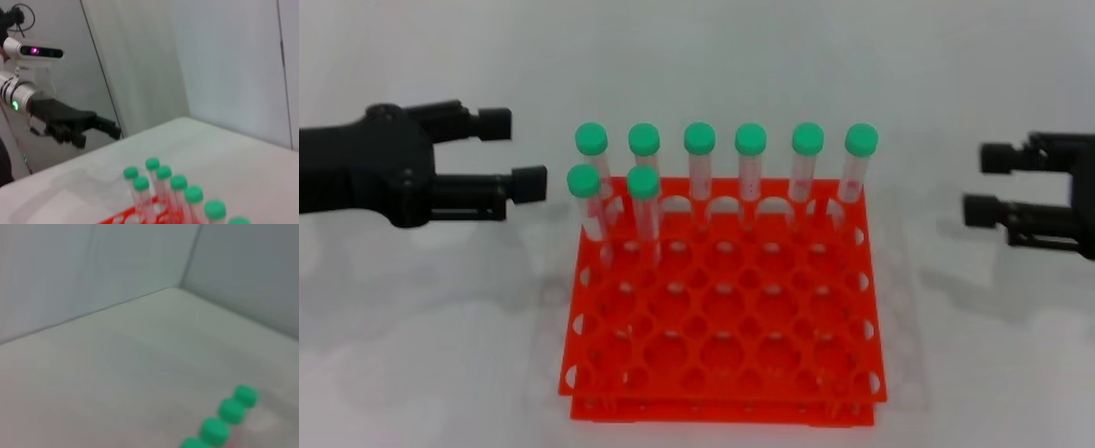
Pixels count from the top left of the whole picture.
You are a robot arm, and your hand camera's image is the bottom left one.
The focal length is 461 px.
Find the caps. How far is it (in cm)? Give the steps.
Location: (213, 430)
Endpoints: (202, 425), (227, 439)
Span in the image = √((227 - 202)² + (439 - 425)²) = 29 px
Physical span ≈ 2.0 cm
Depth = focal length · physical span / span in the image = 461 · 2.0 / 29 = 31.8 cm
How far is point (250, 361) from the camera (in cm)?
75.7
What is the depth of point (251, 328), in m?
0.91
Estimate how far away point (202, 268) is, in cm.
99.9
